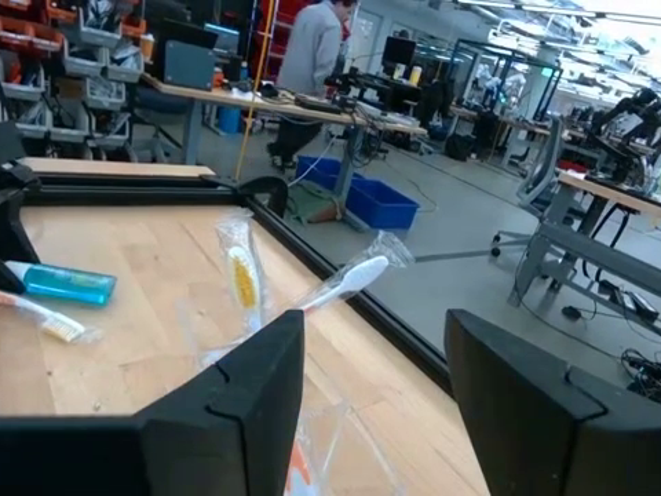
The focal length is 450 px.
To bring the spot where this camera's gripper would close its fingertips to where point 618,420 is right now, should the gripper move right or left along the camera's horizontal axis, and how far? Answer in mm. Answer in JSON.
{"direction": "right", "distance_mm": 26}

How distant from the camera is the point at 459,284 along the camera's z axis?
267.0 cm

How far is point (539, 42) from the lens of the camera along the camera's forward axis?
16.443 ft

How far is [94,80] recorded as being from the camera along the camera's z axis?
1912mm

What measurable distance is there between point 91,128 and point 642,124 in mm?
2862

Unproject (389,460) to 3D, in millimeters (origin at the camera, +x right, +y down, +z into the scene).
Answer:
(43, 157, 326)

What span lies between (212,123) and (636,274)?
3.38 metres

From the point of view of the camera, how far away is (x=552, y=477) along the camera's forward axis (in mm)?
63

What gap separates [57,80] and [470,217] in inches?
129.12

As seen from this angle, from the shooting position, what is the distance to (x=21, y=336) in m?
0.34

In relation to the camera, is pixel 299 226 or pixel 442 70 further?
pixel 442 70

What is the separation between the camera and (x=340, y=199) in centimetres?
312.9

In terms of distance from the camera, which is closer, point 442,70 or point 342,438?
point 342,438

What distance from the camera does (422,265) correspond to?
279.6cm

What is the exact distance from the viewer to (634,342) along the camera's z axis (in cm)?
254.4

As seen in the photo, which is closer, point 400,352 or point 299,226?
point 400,352

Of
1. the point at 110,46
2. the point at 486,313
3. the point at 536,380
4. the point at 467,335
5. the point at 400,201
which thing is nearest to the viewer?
the point at 536,380

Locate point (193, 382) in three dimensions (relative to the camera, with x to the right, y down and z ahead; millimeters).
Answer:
(-21, 21, 68)

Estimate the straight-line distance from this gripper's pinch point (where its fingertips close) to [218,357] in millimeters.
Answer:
303

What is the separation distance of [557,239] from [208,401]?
273.2cm

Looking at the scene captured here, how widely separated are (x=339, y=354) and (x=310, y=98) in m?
2.63

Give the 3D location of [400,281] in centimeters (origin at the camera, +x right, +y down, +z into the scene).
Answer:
(39.2, 19.0, 251.2)

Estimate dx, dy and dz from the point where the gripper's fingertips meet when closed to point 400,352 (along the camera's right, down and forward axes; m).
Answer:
(0.060, 0.087, 0.343)

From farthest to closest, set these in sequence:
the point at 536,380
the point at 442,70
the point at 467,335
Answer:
the point at 442,70, the point at 467,335, the point at 536,380

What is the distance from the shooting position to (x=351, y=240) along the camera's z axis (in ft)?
9.50

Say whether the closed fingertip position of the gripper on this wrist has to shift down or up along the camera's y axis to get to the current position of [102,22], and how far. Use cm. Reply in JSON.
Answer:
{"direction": "up", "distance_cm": 96.0}

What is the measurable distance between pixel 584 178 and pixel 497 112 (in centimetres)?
324.1
